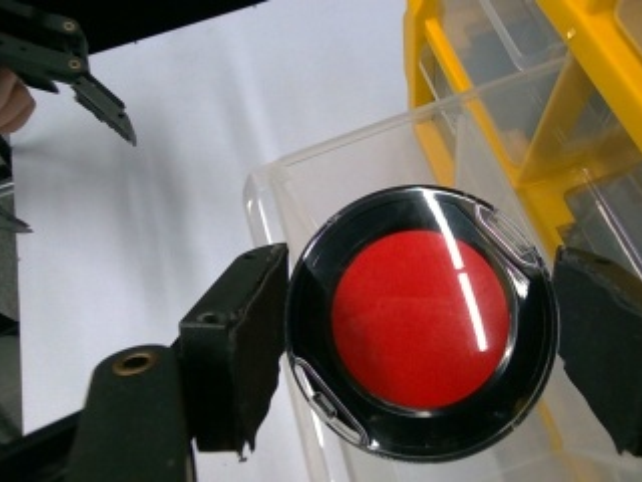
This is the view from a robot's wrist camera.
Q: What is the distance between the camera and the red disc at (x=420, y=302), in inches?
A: 3.7 in
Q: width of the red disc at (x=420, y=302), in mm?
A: 38 mm
